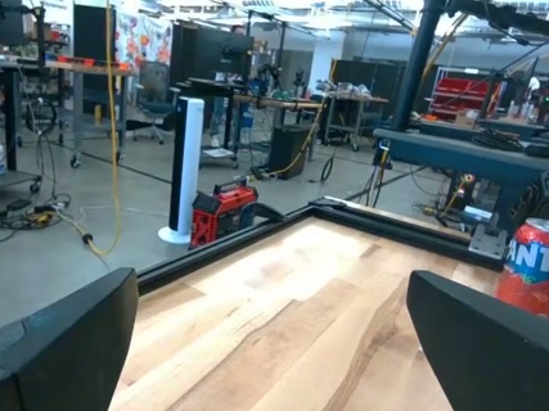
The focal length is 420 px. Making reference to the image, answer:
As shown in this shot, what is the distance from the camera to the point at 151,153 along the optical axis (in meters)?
4.695

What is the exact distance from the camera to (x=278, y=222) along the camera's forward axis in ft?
2.378

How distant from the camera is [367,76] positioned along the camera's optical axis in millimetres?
5170

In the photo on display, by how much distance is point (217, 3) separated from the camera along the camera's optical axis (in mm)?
5225

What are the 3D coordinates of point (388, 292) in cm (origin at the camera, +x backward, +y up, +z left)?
(-57.1, -11.7, -15.1)

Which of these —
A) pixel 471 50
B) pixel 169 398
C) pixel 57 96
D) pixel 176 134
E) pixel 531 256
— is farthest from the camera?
pixel 471 50

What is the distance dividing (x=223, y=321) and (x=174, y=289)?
3.25 inches

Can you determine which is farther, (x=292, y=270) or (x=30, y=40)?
(x=30, y=40)

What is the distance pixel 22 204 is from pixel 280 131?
261.6 cm

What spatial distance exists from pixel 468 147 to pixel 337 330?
0.800 m

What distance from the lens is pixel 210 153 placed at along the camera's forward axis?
4373mm

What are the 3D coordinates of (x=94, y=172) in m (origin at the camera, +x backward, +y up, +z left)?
(-3.717, 0.304, 1.667)

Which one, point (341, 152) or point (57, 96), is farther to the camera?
point (341, 152)

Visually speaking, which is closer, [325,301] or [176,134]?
[325,301]

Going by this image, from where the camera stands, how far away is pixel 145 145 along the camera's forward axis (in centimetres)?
498.5

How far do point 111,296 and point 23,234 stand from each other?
8.859 feet

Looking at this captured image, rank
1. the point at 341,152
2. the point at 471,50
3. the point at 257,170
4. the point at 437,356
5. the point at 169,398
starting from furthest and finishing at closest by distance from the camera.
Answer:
the point at 341,152
the point at 471,50
the point at 257,170
the point at 169,398
the point at 437,356

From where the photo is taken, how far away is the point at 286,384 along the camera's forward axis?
36.6 centimetres

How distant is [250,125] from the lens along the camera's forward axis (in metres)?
5.050

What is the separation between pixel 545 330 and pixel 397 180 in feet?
14.885

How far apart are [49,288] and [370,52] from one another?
15.608 ft

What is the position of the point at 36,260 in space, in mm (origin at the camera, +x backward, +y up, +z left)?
(-2080, -288, 1258)

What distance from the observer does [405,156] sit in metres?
1.214
